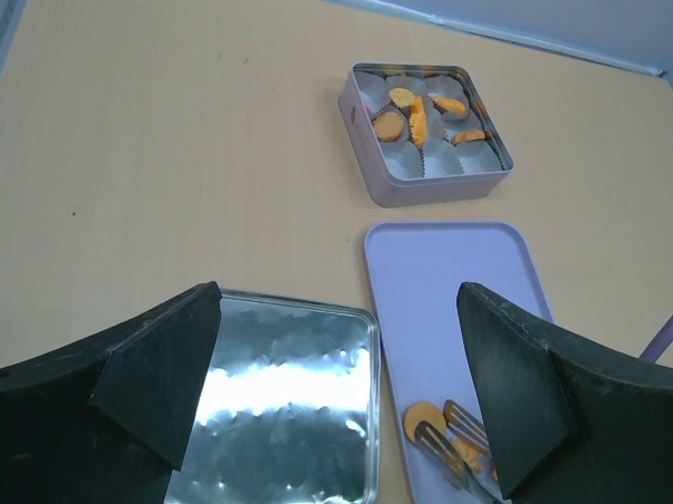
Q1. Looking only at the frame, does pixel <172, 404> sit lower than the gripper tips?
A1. yes

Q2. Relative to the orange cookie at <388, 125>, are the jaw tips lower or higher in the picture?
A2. lower

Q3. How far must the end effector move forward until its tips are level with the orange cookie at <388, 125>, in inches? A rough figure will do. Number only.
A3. 15

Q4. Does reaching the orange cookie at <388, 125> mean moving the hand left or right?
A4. right

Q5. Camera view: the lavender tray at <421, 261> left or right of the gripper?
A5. right

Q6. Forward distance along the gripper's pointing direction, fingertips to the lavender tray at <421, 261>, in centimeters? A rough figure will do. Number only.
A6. 22

